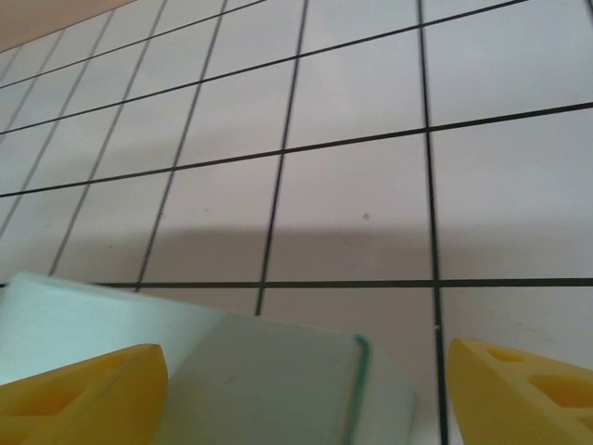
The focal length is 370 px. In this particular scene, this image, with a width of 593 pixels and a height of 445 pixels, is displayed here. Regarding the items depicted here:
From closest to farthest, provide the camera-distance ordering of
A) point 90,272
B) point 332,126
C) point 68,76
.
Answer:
1. point 332,126
2. point 90,272
3. point 68,76

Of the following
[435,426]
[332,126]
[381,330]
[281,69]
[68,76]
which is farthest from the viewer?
[68,76]

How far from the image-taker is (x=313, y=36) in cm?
31.4

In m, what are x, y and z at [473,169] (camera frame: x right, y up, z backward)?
(0.101, 0.032, -0.206)

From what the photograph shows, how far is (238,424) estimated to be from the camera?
8.6 centimetres

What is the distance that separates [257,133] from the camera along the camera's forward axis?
286 mm

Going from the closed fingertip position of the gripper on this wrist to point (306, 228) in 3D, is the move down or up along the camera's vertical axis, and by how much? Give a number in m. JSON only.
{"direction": "up", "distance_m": 0.033}

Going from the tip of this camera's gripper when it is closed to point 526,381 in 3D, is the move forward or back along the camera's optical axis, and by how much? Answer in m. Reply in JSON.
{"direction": "back", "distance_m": 0.025}

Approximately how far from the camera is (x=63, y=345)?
117 mm

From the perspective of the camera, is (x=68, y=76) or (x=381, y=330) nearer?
(x=381, y=330)

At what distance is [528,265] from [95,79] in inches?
18.74

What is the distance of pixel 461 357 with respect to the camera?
0.085 m

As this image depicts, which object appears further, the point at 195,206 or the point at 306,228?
the point at 195,206

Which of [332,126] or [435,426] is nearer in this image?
[435,426]

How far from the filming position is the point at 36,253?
32.3 cm

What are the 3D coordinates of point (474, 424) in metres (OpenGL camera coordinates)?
(0.039, -0.044, -0.080)

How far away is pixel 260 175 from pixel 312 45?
0.131m

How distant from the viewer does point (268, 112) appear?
292mm

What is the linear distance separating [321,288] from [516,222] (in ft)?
0.353

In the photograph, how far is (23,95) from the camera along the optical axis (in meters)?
0.490

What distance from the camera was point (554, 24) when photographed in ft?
0.753

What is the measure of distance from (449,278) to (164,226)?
7.97 inches

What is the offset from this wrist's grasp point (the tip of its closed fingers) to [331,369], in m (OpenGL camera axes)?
(0.006, 0.002, 0.009)

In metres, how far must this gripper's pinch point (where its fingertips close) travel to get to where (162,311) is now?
0.046

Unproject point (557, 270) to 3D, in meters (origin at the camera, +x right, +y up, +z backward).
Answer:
(0.122, -0.020, -0.169)

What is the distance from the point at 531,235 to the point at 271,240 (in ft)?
0.473

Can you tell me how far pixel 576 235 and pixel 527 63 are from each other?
117 mm
